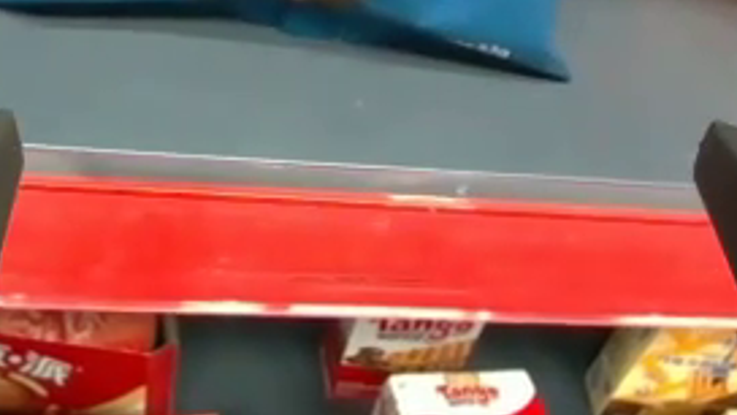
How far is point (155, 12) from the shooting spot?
1.007 feet

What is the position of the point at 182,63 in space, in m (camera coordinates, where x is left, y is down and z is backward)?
(0.062, -0.048, -0.291)

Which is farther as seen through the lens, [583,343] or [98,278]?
[583,343]

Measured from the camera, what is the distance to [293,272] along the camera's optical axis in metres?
0.278

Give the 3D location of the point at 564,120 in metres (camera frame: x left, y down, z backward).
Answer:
(-0.068, -0.031, -0.314)

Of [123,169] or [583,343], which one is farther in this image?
[583,343]

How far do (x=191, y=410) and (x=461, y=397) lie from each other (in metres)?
0.210

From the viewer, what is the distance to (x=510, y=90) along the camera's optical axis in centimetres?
31.9

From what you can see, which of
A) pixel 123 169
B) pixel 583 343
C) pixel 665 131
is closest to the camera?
pixel 123 169

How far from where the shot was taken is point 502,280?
295mm

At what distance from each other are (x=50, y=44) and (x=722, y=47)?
266 millimetres

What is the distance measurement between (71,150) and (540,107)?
0.161 metres

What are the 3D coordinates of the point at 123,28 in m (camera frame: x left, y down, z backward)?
(0.085, -0.062, -0.297)

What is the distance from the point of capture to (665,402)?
2.399ft

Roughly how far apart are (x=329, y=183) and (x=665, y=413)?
558 mm

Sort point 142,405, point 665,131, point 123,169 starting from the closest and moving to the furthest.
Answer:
1. point 123,169
2. point 665,131
3. point 142,405

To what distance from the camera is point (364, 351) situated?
2.178 ft

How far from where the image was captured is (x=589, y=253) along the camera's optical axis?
0.298 metres

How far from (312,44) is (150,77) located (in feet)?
0.201

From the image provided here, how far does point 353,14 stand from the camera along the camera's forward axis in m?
0.297

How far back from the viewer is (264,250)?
0.896 feet

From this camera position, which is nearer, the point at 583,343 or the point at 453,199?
the point at 453,199

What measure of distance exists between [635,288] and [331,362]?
1.321 feet
